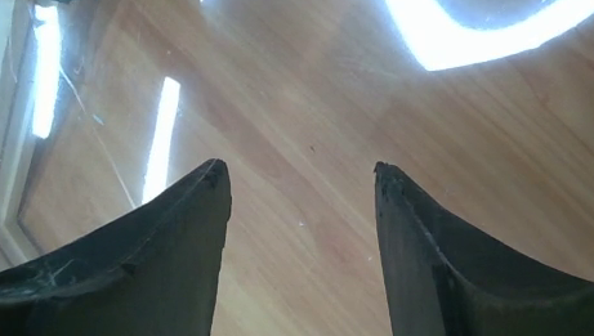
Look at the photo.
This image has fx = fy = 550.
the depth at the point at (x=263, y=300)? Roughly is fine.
Its depth is about 23 cm.
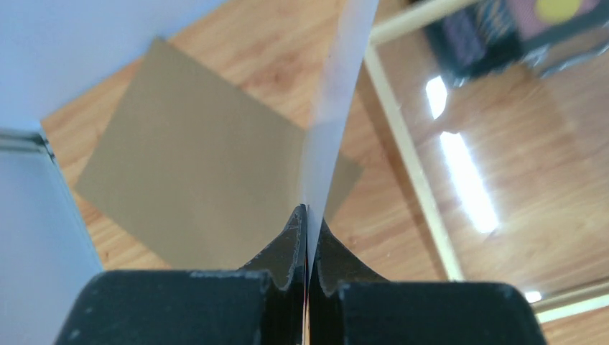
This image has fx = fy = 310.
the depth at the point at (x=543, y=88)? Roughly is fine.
Its depth is about 42 cm.
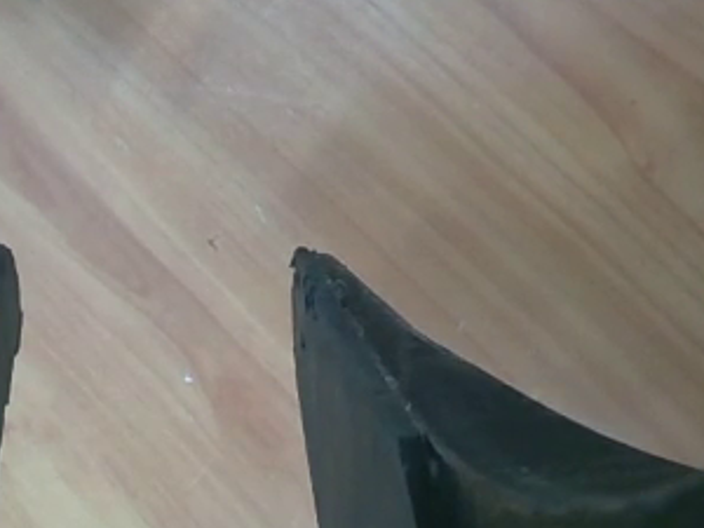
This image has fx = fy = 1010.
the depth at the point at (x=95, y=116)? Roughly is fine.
Its depth is about 20 cm.
